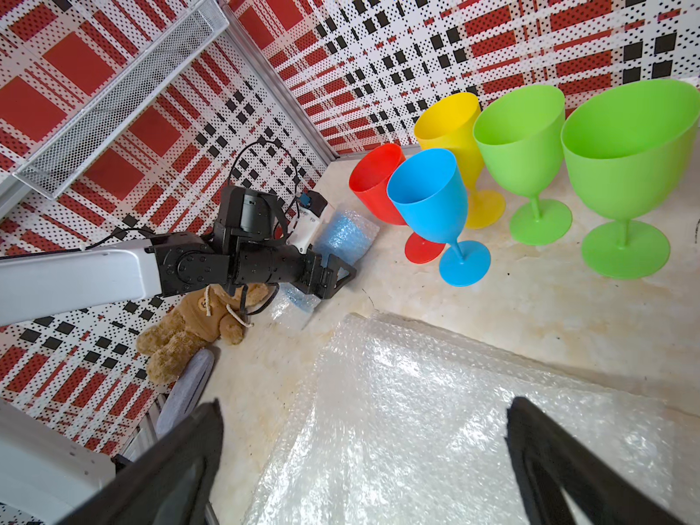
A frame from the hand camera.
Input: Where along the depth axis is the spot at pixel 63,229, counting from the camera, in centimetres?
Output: Close to 56.2 cm.
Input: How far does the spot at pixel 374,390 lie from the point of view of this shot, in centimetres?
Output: Roughly 39.7 cm from the viewpoint.
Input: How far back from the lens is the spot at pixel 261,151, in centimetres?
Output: Estimated at 79.2 cm.
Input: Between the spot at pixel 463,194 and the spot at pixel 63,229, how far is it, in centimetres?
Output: Roughly 70.0 cm.
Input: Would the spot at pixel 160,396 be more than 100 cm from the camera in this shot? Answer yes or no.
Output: No
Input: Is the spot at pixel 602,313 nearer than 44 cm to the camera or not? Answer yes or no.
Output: Yes
